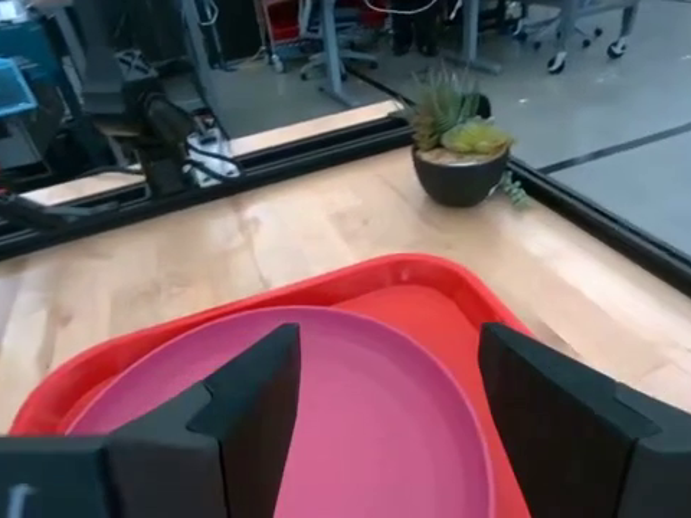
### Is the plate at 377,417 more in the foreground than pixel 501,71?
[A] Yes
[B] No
[A] Yes

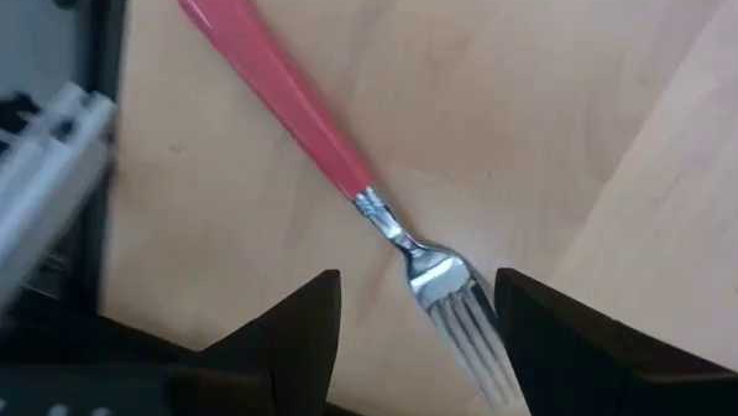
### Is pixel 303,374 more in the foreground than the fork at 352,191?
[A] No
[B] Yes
[B] Yes

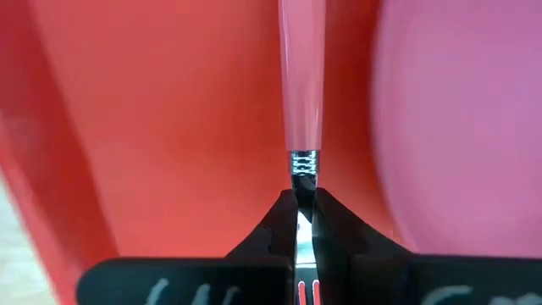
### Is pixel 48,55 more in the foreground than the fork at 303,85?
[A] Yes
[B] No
[B] No

